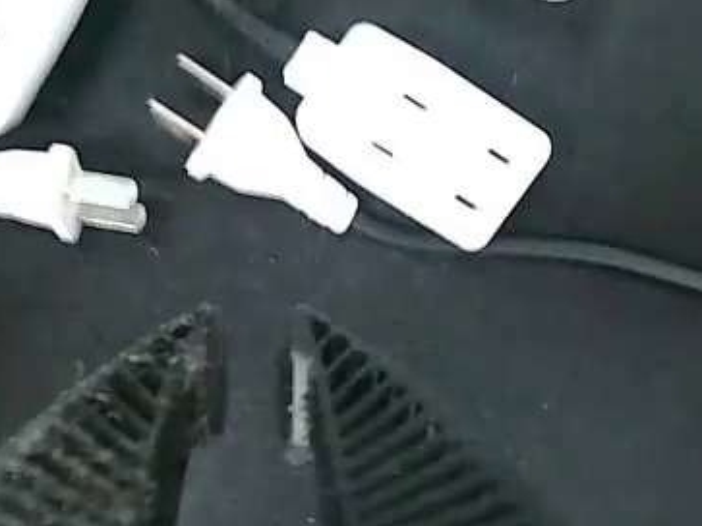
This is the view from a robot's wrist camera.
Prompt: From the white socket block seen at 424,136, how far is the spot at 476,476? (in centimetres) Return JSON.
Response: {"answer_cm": 10}

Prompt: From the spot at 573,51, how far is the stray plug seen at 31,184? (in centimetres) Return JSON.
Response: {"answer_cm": 12}

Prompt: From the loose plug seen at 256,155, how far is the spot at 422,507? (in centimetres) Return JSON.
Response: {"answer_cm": 11}

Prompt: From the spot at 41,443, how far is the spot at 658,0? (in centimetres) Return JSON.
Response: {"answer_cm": 16}

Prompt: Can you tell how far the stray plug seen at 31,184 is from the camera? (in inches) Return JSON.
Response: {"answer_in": 8}

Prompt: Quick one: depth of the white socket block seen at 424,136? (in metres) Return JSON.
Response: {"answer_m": 0.19}

